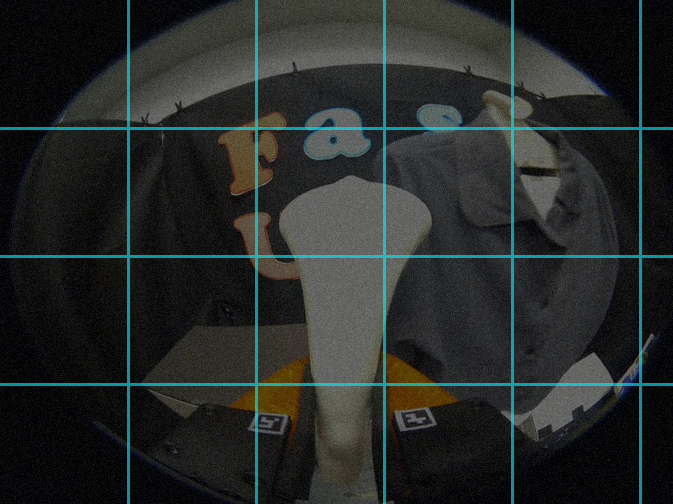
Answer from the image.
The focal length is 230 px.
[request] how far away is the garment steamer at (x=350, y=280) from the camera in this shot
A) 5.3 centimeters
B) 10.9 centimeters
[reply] B) 10.9 centimeters
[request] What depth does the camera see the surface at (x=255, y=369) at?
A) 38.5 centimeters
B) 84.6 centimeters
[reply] A) 38.5 centimeters
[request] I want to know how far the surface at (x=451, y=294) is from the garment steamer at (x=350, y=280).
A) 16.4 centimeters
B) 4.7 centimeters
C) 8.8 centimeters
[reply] A) 16.4 centimeters
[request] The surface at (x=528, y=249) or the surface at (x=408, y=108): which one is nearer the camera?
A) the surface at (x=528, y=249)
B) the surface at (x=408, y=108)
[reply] A) the surface at (x=528, y=249)
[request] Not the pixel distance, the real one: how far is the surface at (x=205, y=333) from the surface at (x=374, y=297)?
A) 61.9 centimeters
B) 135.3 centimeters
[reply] A) 61.9 centimeters
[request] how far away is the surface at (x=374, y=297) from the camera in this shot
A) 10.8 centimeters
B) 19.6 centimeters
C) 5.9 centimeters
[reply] A) 10.8 centimeters
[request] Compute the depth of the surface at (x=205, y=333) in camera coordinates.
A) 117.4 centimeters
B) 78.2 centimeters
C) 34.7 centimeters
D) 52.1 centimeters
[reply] D) 52.1 centimeters
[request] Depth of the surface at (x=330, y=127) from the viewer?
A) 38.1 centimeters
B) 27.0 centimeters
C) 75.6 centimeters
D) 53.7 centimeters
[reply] C) 75.6 centimeters
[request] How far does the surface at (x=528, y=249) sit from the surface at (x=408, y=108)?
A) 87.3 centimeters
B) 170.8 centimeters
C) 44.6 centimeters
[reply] A) 87.3 centimeters
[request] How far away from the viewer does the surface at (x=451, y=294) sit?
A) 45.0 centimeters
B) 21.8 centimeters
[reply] B) 21.8 centimeters
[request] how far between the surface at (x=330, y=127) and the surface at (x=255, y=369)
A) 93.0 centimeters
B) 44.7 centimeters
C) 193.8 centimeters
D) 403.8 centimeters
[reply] A) 93.0 centimeters
